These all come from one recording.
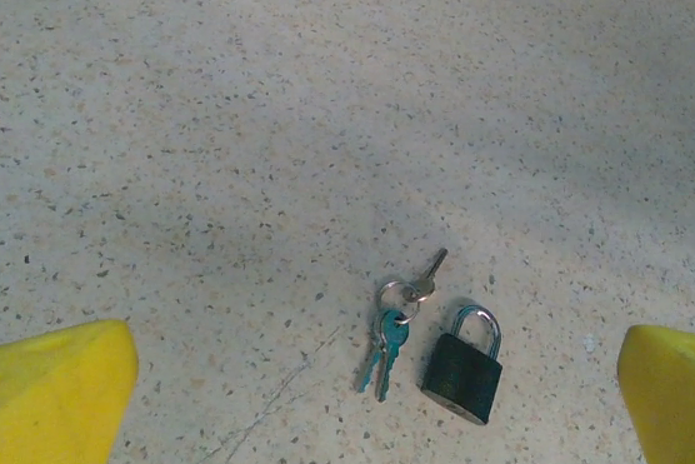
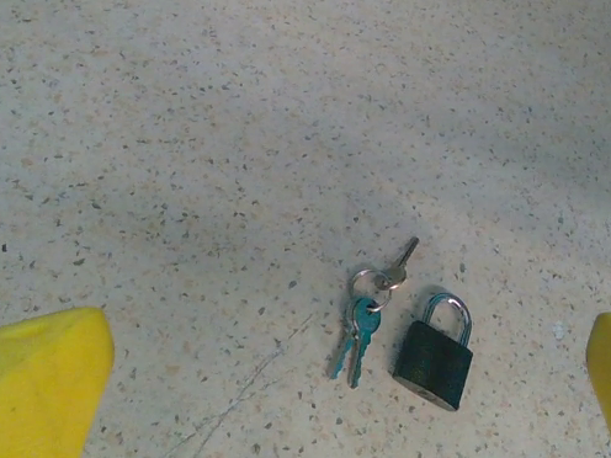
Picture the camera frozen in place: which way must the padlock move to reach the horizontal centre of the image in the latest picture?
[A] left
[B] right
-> [A]
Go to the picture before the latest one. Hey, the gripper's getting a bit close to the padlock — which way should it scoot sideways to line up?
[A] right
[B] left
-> [A]
